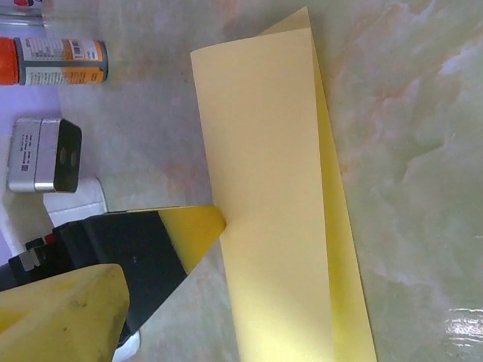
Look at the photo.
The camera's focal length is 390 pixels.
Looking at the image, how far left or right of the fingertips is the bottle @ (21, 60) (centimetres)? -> 29.4 centimetres left
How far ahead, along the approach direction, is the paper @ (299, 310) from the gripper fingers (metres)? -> About 0.085 metres
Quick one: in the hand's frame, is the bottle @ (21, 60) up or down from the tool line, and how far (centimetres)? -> 3.5 centimetres down
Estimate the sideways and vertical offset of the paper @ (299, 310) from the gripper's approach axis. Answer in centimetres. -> 0.1 centimetres left / 11.2 centimetres down
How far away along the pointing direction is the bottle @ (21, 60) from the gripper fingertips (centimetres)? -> About 32.8 centimetres
